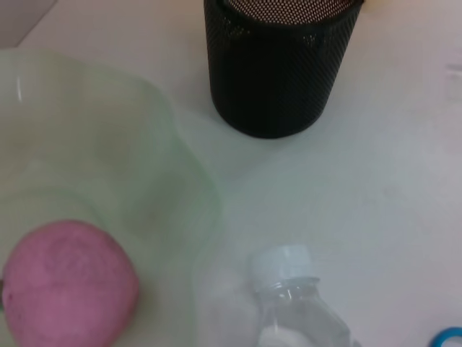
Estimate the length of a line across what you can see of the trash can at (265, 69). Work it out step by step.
Actual size ~ 7.3 cm
Edges: (209, 69), (338, 69)
Size in pixels = 338 - 209 = 129 px
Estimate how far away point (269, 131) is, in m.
0.275
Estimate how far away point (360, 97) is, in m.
0.295
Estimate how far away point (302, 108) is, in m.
0.259
